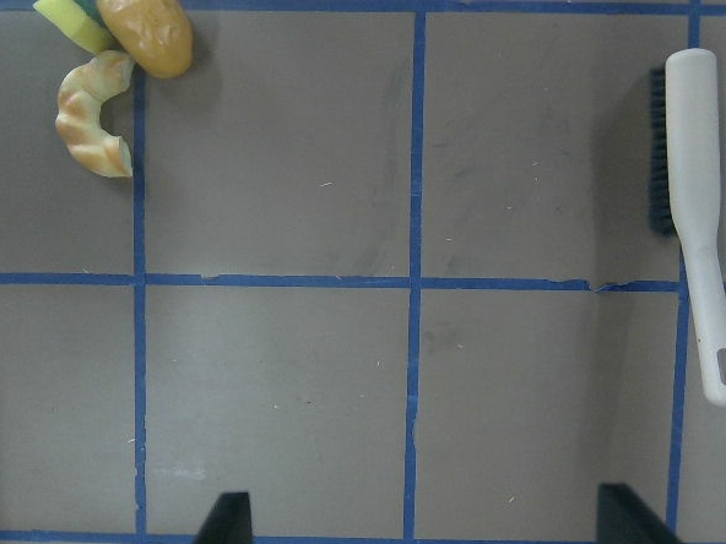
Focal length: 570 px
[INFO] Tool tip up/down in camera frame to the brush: up
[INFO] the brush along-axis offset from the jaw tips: 0.30 m
